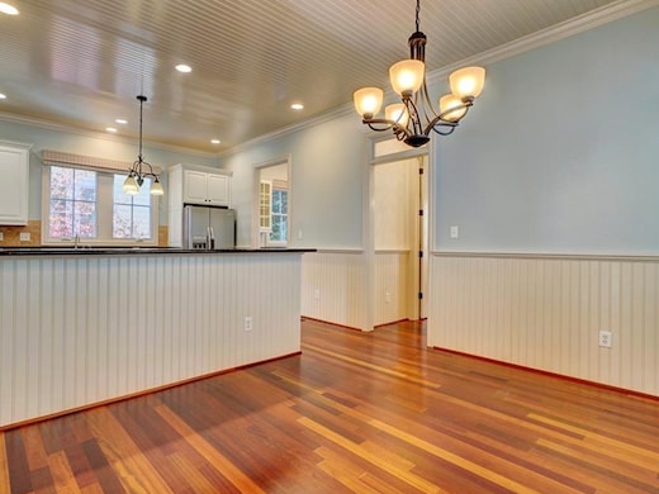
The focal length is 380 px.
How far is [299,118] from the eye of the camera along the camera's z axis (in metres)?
5.15

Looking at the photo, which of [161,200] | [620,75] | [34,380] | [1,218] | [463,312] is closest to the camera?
[34,380]

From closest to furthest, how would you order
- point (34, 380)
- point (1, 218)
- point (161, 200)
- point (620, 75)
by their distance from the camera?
point (34, 380) < point (620, 75) < point (1, 218) < point (161, 200)

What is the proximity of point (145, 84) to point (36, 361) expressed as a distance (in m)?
3.00

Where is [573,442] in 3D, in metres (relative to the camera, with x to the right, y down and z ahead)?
(1.30, 1.05, 2.13)

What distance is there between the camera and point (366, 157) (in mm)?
4460

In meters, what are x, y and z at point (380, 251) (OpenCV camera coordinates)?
(0.65, 0.05, 4.92)

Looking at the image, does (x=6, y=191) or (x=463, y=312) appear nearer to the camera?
(x=463, y=312)

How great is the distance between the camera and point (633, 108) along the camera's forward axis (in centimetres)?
281

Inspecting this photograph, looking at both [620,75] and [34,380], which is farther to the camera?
[620,75]

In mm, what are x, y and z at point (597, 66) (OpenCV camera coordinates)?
(2014, -1368, 2958)

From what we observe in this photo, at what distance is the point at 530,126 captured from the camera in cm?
327

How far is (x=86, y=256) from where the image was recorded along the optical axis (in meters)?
2.31

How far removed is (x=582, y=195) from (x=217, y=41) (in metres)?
3.19

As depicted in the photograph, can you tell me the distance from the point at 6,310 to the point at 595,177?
4.06 m

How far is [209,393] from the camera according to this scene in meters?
2.65

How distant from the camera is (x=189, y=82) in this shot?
392 centimetres

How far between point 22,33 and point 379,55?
9.81 feet

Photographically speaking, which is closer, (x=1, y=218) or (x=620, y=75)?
(x=620, y=75)

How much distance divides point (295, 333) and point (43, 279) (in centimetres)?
215

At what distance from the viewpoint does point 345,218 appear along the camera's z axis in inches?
188

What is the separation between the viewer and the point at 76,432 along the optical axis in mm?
2040

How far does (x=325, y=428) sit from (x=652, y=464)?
161 centimetres
